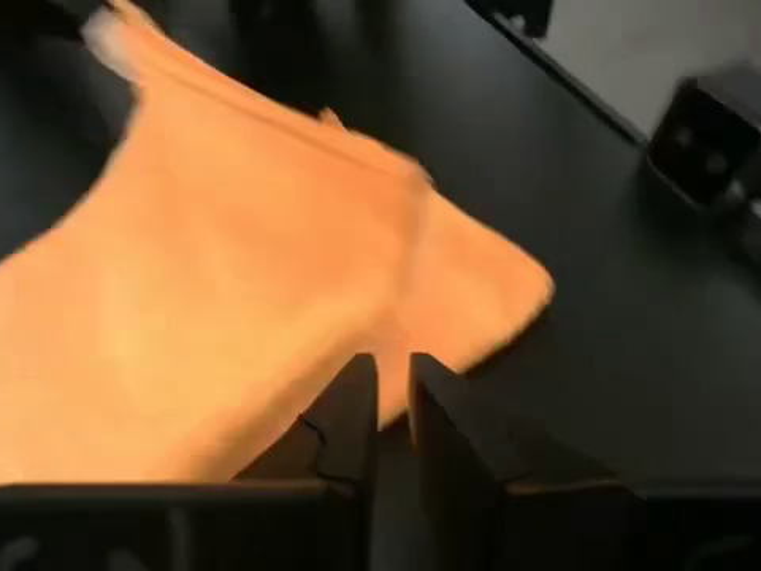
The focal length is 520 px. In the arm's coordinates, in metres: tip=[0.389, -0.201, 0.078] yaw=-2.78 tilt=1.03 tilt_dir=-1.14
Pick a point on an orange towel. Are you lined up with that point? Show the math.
Orange towel: at (233, 302)
Where the gripper would land if lowered straight down: (403, 491)
Offset right in the picture ≈ -0.060 m
Offset up in the picture ≈ 0.065 m
Picture right, in the arm's axes = (cos(yaw), sin(yaw)) = (cos(-2.78), sin(-2.78)) = (-0.935, -0.354)
Picture up, in the arm's axes = (-sin(yaw), cos(yaw)) = (0.354, -0.935)
Move = offset right · picture right + offset up · picture up = -0.060 · (-0.935, -0.354) + 0.065 · (0.354, -0.935) = (0.079, -0.040) m
Goal = tip + move = (0.389, -0.201) + (0.079, -0.040) = (0.468, -0.241) m
Distance to move = √(0.079² + (-0.040)²) = 0.089 m
Lined up (within 0.02 m)? 0.089 ≥ 0.02, so no
